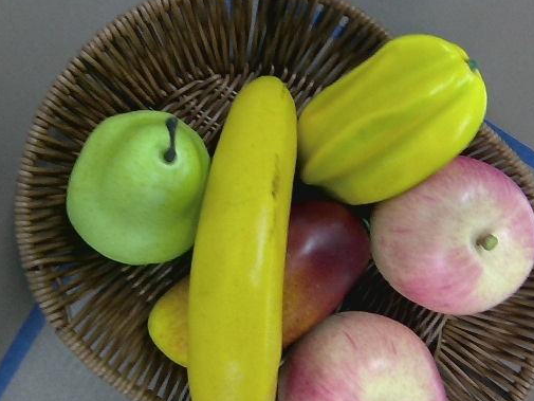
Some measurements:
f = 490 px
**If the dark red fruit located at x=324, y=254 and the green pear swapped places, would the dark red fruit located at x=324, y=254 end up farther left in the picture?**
yes

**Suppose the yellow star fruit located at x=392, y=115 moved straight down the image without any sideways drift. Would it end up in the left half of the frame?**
no

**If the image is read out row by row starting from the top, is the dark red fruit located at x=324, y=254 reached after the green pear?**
yes

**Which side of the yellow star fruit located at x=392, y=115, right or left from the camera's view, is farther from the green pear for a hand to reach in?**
right

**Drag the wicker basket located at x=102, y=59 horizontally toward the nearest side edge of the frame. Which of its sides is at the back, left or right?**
right

